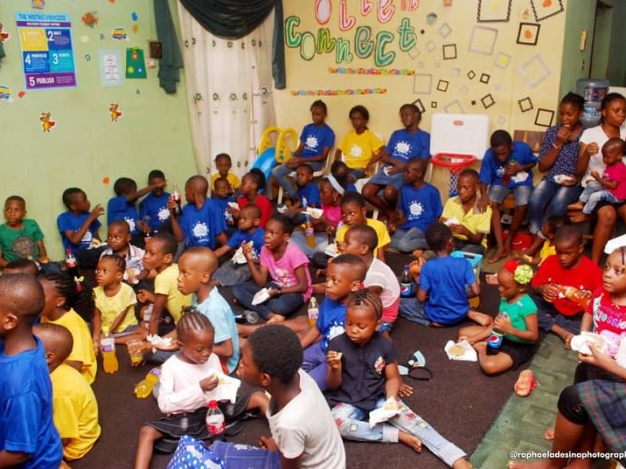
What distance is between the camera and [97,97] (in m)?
6.24

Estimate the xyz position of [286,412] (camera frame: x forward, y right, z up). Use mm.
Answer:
(2328, -108, -721)

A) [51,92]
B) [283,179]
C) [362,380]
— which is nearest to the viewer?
[362,380]

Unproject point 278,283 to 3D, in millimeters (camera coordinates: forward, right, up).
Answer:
(4823, -289, -410)

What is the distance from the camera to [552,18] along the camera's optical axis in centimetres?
594

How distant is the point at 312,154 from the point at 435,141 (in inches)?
65.3

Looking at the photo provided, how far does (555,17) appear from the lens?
5.91 metres

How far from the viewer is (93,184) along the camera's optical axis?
6344 millimetres

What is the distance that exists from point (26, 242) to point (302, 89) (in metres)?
4.04

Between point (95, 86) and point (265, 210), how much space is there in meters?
2.27

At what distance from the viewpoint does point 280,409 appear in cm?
241

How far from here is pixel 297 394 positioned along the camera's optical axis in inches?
93.9

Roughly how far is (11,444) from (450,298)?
3.10 m

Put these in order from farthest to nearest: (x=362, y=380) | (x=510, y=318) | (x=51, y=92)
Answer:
1. (x=51, y=92)
2. (x=510, y=318)
3. (x=362, y=380)

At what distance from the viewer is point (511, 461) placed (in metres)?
2.97

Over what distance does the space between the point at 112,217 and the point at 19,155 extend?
1.15 m

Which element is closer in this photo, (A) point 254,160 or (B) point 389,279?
(B) point 389,279

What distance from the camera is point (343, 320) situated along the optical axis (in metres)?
3.55

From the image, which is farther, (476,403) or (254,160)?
(254,160)

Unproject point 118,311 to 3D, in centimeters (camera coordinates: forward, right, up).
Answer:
(424, -143, -57)

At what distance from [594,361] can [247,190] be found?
14.0 ft

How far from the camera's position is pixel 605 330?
9.76 feet

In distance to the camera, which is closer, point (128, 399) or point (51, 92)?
point (128, 399)
